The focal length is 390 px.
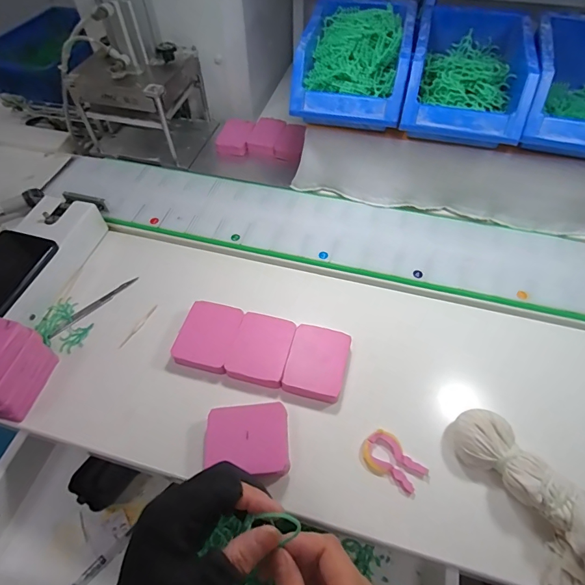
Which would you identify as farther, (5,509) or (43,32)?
(43,32)

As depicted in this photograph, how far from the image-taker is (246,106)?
652mm

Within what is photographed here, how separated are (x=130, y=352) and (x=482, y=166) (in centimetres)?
45.4

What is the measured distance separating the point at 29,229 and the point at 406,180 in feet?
1.534

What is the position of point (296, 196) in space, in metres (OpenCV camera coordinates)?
(0.005, -0.134, 0.541)

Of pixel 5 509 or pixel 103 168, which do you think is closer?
pixel 5 509

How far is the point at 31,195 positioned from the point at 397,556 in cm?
61.4

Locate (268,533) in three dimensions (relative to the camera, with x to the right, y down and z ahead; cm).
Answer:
(-1.5, 14.7, 23.4)

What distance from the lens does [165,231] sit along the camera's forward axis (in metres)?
0.504

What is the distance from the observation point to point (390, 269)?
45.9 centimetres

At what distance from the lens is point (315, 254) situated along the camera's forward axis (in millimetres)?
477

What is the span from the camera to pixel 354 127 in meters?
0.453

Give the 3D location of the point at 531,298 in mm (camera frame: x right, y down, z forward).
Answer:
(269, 7, 434)

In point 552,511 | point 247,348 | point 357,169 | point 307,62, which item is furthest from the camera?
point 357,169

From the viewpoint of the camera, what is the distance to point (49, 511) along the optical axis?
0.438 m

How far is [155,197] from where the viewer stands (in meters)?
0.541

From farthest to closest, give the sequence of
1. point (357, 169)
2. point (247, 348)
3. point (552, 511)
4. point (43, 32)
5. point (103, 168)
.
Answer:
1. point (43, 32)
2. point (103, 168)
3. point (357, 169)
4. point (247, 348)
5. point (552, 511)

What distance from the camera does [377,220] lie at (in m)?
0.502

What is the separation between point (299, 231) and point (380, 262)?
0.367 ft

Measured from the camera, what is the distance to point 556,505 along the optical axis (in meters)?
0.291

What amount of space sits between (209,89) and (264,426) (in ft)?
1.767

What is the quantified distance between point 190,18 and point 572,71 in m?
0.534

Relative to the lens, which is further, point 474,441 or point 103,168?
point 103,168
